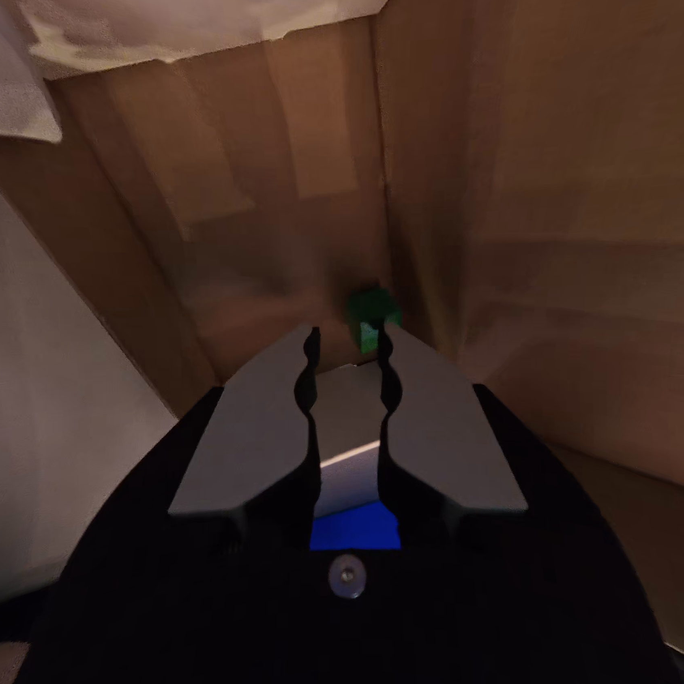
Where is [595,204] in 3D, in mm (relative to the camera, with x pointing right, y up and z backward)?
(57, 31, -72)

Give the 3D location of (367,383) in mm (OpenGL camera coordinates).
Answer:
(14, -23, -178)

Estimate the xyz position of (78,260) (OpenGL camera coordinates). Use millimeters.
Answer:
(-67, 20, -86)

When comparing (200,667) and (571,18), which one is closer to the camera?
(200,667)

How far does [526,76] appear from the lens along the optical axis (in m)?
0.07

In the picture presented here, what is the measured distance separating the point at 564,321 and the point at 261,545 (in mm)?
94

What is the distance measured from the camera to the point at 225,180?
0.404 feet

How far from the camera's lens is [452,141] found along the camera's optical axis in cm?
9.4

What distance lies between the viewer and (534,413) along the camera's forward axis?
121mm

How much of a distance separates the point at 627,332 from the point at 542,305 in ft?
0.07

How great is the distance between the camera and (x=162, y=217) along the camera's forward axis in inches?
4.87

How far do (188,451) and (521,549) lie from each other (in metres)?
0.07

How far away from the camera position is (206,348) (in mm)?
158

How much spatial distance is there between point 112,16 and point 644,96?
0.352ft

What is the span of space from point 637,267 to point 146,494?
117 mm

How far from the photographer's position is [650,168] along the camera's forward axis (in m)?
0.06

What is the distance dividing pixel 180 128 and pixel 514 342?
132 mm

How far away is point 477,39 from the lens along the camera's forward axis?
75mm

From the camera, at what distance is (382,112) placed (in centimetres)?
12.3
